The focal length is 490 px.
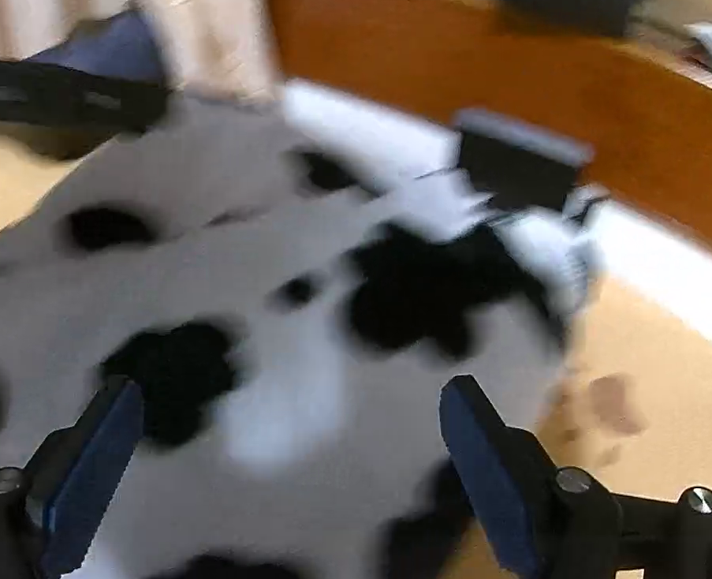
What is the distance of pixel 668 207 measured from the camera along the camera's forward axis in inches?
11.51

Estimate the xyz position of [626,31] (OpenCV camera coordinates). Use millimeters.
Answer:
(180, -157, 243)

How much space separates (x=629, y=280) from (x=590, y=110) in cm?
12.3

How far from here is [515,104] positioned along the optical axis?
33.5 centimetres

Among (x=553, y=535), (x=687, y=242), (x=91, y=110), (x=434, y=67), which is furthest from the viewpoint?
(x=434, y=67)

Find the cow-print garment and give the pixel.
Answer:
(254,344)

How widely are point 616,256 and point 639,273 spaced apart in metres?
0.023

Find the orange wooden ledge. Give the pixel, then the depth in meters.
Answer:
(640,139), 0.282 meters

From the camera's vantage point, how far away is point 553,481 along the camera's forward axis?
7.9 cm

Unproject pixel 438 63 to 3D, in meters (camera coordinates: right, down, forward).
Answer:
(0.071, -0.180, 0.357)

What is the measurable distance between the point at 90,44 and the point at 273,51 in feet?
0.658

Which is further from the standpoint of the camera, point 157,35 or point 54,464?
point 157,35

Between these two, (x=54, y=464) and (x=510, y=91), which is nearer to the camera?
(x=54, y=464)

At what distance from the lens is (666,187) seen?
286 mm

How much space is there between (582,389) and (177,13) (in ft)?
1.535

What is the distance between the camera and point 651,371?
0.254m

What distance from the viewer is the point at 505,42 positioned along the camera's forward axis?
310 mm

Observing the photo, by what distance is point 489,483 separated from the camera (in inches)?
3.51

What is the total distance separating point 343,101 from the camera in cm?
44.7
